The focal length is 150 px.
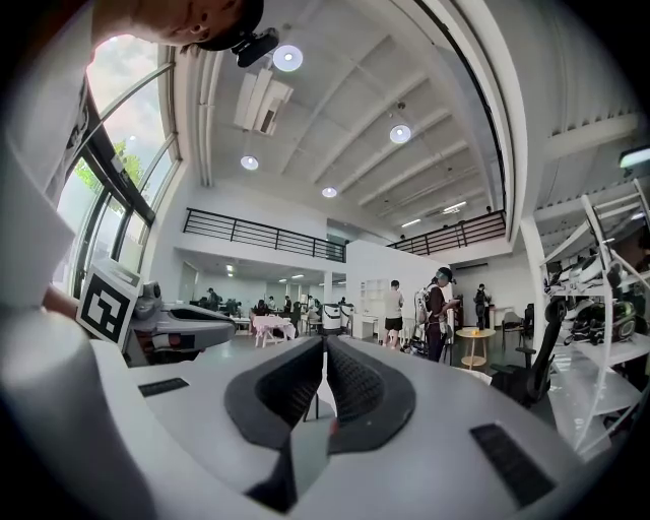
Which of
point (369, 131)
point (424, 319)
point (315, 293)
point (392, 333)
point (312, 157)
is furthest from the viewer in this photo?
point (315, 293)

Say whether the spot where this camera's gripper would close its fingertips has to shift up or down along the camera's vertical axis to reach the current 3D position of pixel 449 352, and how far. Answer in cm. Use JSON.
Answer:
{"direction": "down", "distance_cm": 169.6}

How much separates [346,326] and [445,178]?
705.4 cm

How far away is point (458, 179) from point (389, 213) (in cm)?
385.2

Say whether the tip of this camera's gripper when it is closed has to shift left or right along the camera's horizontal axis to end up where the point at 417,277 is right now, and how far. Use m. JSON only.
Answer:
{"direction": "right", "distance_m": 2.474}

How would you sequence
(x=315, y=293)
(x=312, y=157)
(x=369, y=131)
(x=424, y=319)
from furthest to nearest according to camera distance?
1. (x=315, y=293)
2. (x=312, y=157)
3. (x=369, y=131)
4. (x=424, y=319)

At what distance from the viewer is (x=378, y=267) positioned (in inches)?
192.72

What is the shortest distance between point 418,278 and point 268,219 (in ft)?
16.686

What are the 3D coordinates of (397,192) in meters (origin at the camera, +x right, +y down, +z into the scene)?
(3.205, -3.213, 6.346)

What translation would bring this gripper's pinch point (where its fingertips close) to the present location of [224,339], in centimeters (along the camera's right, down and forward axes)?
(-12.6, 4.7, 5.8)

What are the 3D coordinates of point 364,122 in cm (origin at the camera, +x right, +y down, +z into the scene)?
(106.1, -409.8, 350.6)

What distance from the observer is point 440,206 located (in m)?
6.493

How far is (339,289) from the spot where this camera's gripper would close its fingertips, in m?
8.203

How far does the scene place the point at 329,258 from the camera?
20.516 ft

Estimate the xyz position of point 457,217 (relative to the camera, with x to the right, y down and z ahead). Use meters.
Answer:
(6.583, -2.261, 6.268)

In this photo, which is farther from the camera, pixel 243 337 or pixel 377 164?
pixel 377 164

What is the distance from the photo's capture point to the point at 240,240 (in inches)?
174.40

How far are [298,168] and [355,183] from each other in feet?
8.419

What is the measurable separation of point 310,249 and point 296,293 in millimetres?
2769

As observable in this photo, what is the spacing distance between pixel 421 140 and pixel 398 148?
33.56 inches

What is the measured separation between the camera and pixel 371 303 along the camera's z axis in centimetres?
480.2

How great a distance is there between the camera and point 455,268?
4.503m

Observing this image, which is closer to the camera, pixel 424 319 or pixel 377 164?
pixel 424 319

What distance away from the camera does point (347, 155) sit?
4.889 metres

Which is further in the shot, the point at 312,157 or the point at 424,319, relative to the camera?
the point at 312,157

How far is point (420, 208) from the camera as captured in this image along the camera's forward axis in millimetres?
7123

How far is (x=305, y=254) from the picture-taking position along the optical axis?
5555mm
